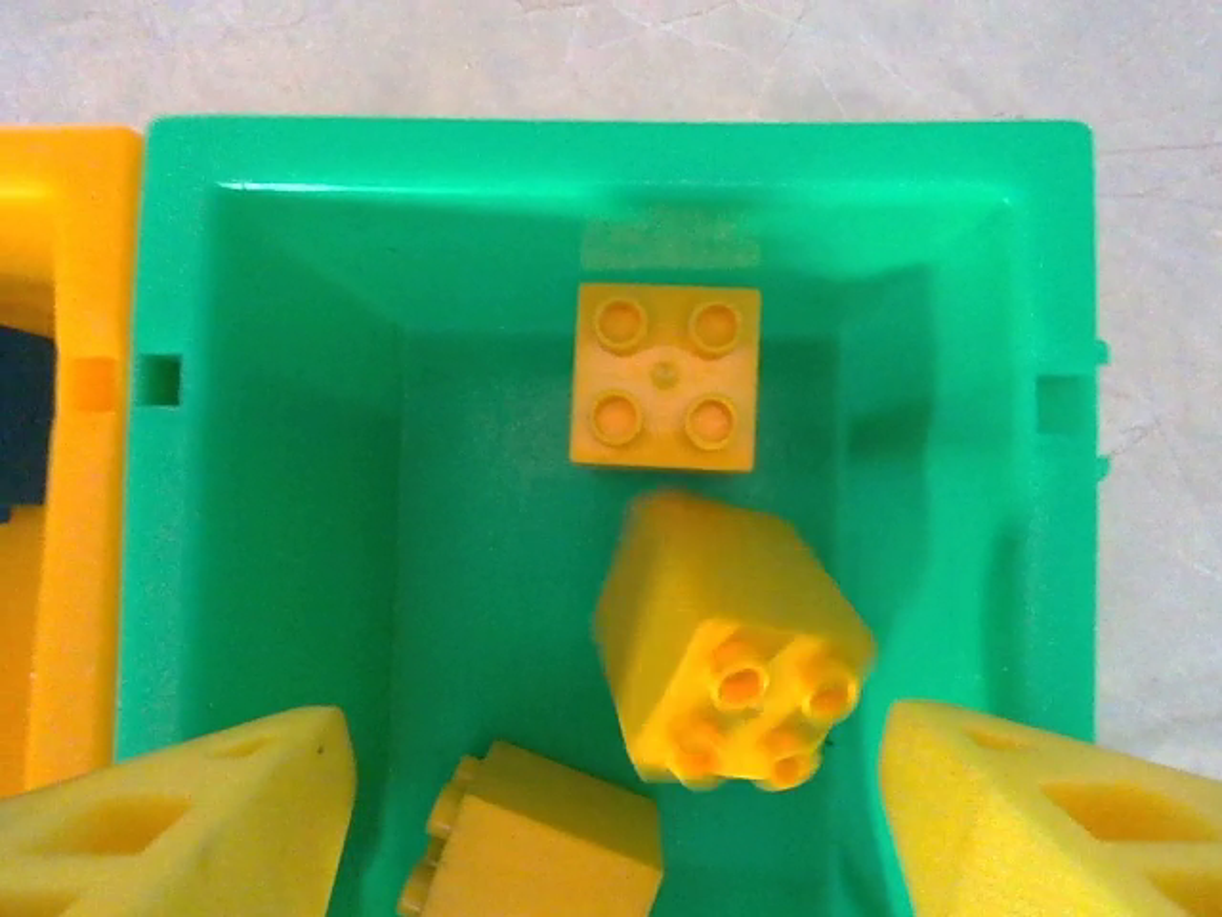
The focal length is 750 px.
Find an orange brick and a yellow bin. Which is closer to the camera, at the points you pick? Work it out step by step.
Orange brick: at (669, 354), depth ≈ 12.6 cm
Yellow bin: at (69, 180), depth ≈ 9.7 cm
Comparison: 9.7 < 12.6
Closer to the camera: yellow bin
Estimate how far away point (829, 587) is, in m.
0.117
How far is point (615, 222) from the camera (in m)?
0.102
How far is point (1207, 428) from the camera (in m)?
0.162
